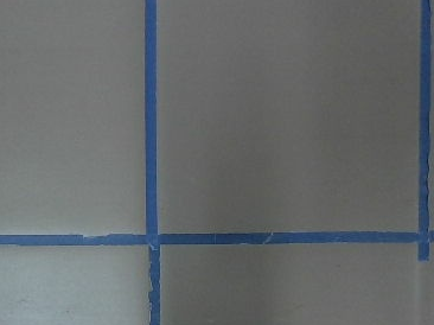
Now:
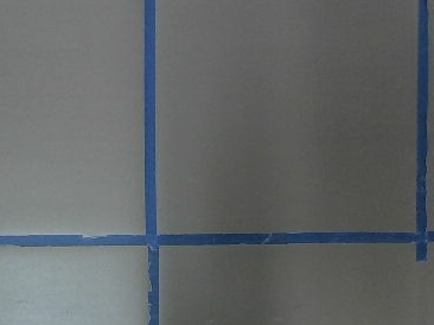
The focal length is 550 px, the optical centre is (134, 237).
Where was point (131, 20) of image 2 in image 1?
[131, 18]
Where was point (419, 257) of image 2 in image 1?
[421, 257]
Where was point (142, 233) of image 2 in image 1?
[143, 232]
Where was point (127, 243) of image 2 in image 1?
[128, 243]
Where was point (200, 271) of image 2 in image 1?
[201, 270]
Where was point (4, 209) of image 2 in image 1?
[4, 208]
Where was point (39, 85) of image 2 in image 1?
[40, 84]
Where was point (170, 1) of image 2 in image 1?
out of view
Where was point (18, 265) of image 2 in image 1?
[18, 264]
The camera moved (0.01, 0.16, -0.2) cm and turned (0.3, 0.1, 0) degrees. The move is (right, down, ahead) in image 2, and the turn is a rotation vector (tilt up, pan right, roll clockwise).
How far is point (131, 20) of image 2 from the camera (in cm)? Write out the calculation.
Match in image 1: (131, 18)
Lens distortion: small
Corrected for the turn = (131, 18) rotated by (-0.3, -0.1, 0) degrees = (130, 21)
Disparity in x = 130 - 131 = -1 px, too small to triangulate
Depth ≈ 49.2 cm
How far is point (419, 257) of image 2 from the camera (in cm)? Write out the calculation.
Match in image 1: (421, 257)
Lens distortion: small
Corrected for the turn = (421, 257) rotated by (-0.3, -0.1, 0) degrees = (420, 260)
Disparity in y = 260 - 257 = 3 px, too small to triangulate
Depth ≈ 49.6 cm
